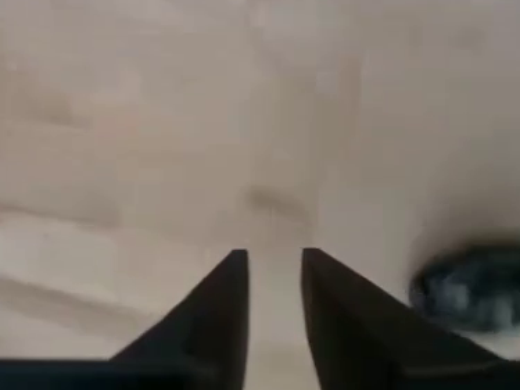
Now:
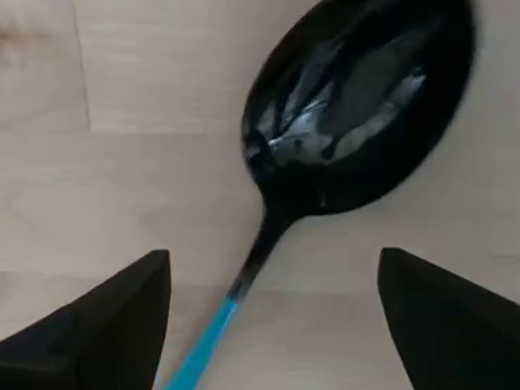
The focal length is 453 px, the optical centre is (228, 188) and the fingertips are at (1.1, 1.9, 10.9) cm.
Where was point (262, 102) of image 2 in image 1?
[428, 276]
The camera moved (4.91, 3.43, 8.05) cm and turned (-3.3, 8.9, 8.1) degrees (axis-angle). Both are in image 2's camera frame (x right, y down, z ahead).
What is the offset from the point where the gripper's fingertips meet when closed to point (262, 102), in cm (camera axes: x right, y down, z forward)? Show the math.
Same point in image 1: (428, 276)
Lens distortion: small
Without the rotation = (428, 276) rotated by (3.3, -8.9, -8.1) degrees = (356, 223)
Disparity in y = 223 - 102 = 121 px
Pixels from centre = 223 - 188 = 35 px
Depth = (focal length * move down - pixels from centre * move ahead) / disparity = (453 * 3.43 - 35 * 8.05) / 121 = (1553.79 - 281.75) / 121 = 1272.04 / 121 = 10.5 cm
Right of the camera = (x - centre x) * depth / focal length = (262 - 228) * 10.5 / 453 = 0.8 cm
Down from the camera = (y - centre y) * depth / focal length = (102 - 188) * 10.5 / 453 = -2.0 cm
From the fingertips = (right, down, depth) - fingertips = (0.8, -2.0, 10.5) - (1.1, 1.9, 10.9) = (-0.3, -3.9, -0.4) cm
Between the fingers? no
